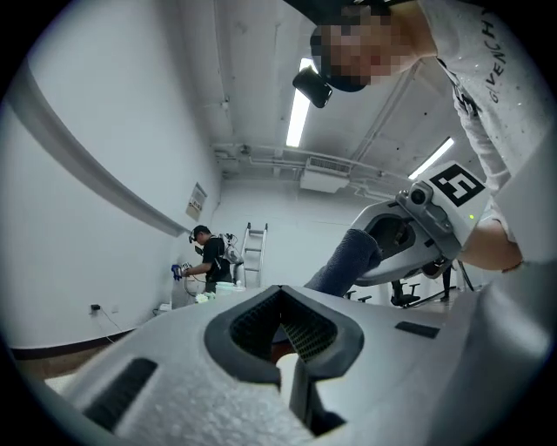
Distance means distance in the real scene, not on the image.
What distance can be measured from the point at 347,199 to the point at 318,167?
136.6cm

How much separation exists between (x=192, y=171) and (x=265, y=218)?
165.9 centimetres

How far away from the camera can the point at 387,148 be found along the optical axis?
2.338 metres

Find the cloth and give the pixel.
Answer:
(350, 260)

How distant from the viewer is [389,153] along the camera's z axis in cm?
245.5

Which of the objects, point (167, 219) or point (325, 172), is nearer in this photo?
point (167, 219)

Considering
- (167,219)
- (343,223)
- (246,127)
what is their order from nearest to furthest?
(167,219), (246,127), (343,223)

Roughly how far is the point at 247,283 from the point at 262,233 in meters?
1.004

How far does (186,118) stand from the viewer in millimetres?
1307

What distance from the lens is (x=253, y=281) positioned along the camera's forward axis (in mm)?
2275

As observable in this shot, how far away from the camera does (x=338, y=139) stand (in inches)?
91.74

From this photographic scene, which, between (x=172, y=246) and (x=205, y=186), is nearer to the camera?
(x=172, y=246)

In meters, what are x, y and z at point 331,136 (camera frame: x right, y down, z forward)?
(1.062, -1.763, 2.290)

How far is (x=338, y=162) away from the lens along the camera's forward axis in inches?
96.67

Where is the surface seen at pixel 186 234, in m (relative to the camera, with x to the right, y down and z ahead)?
(-1.562, 0.201, 1.963)

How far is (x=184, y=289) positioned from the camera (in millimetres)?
1836

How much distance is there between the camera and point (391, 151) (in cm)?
237.3

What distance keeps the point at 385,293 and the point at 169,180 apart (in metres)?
4.598
